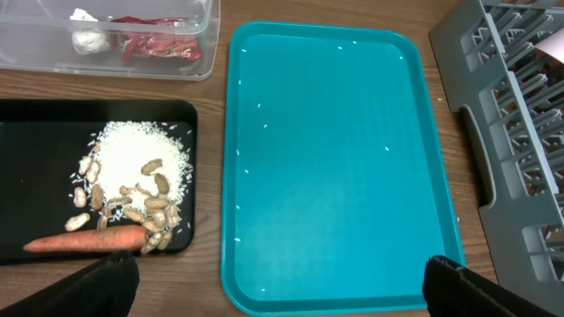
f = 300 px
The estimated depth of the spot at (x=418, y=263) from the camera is thirty-eight centimetres.
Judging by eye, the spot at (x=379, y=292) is thirty-six centimetres from the camera.
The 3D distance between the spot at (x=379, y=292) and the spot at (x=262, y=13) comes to forty-five centimetres.
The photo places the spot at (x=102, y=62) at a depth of forty centimetres.
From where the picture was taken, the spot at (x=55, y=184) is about thirty-five centimetres away.
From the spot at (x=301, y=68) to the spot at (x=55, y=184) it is thirty-six centimetres.
